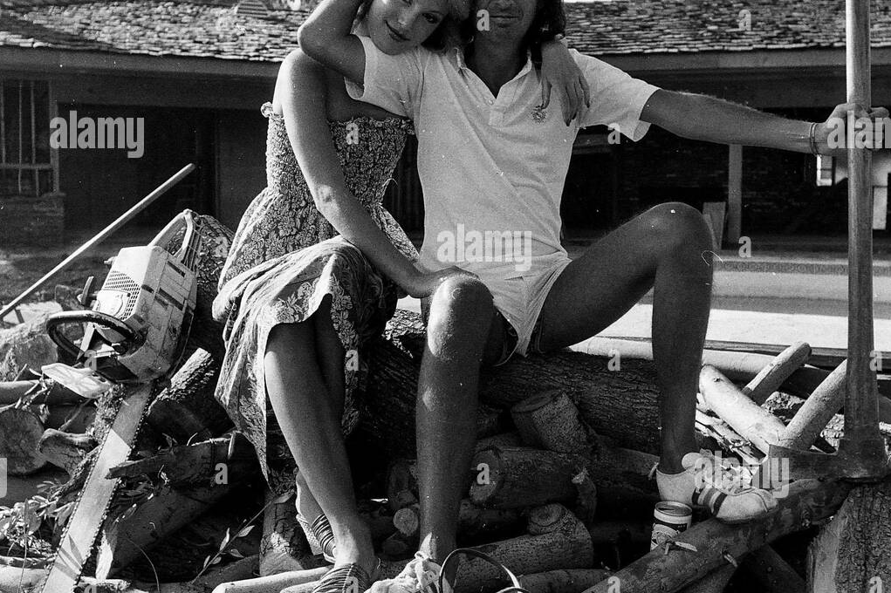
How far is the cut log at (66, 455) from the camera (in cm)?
427.3
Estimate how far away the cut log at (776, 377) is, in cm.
428.9
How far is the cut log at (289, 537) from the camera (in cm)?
335.0
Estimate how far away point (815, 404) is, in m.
3.715
